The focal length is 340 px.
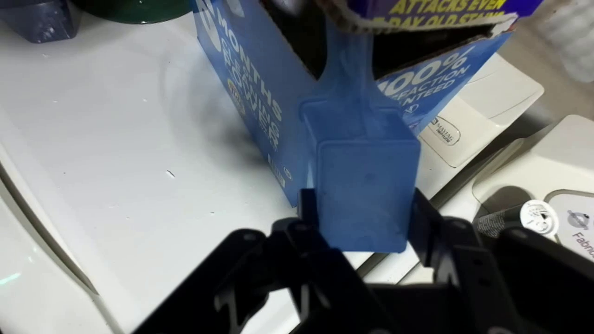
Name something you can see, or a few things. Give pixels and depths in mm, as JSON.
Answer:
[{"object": "blue measuring cup", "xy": [367, 186], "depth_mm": 148}]

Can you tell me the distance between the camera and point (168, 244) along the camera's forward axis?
386 mm

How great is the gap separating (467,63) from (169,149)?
340mm

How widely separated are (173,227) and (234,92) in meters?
0.17

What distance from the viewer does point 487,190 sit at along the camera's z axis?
1.465ft

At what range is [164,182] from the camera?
0.41 meters

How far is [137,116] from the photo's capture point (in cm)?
43.6

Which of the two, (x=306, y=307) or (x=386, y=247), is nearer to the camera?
(x=306, y=307)

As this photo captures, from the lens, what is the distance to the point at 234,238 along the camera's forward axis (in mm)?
118

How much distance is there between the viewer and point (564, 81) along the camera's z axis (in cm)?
62.7

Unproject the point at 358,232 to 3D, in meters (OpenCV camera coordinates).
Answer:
(0.027, 0.029, 0.155)

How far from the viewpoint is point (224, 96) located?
0.46 meters

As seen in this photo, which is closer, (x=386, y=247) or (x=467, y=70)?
(x=386, y=247)

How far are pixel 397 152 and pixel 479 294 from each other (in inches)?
2.76

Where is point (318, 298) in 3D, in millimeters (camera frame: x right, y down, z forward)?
(5, 34, 89)

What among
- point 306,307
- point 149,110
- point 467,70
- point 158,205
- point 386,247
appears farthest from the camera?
point 149,110

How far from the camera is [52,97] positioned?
1.409 feet

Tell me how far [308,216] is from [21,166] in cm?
41.5
